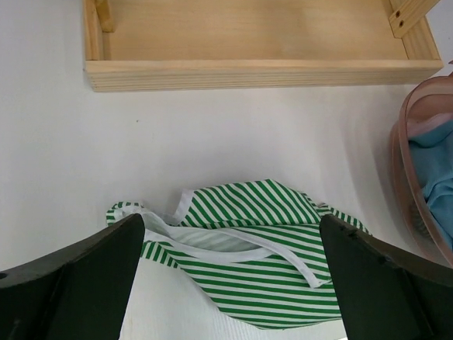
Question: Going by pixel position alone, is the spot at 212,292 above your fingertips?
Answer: No.

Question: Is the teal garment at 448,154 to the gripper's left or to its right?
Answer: Right.

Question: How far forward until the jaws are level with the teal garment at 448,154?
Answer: About 190mm.

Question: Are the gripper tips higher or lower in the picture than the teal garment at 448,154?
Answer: Lower.

